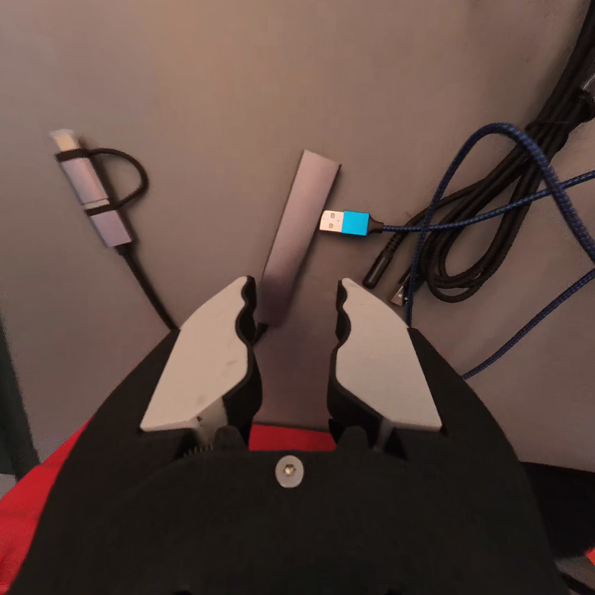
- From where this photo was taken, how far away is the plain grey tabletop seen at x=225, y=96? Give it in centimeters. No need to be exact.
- 13 centimeters.
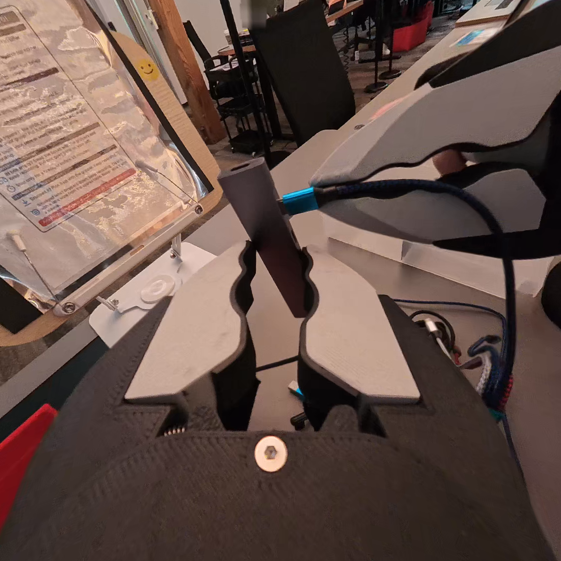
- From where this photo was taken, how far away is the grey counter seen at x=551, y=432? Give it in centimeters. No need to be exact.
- 25 centimeters.
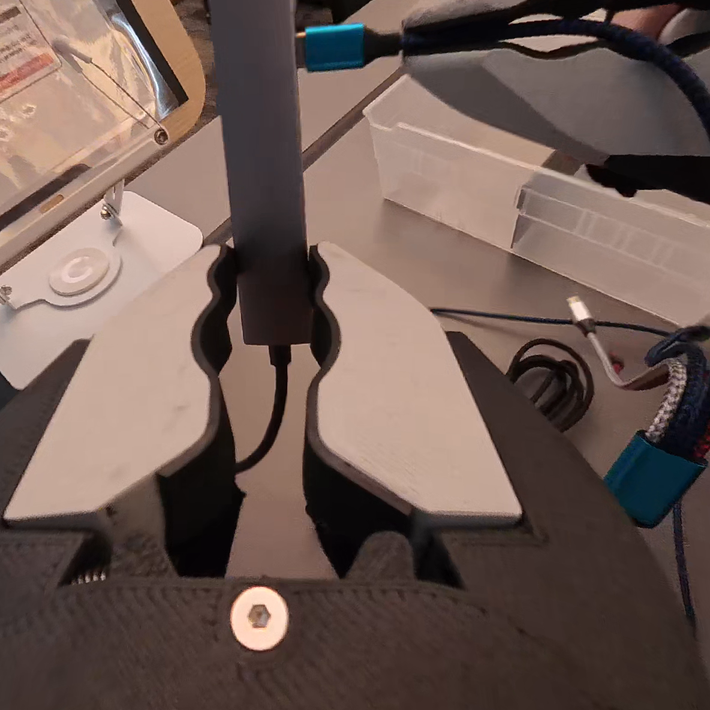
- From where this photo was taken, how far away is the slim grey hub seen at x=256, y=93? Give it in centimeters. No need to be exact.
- 11 centimeters.
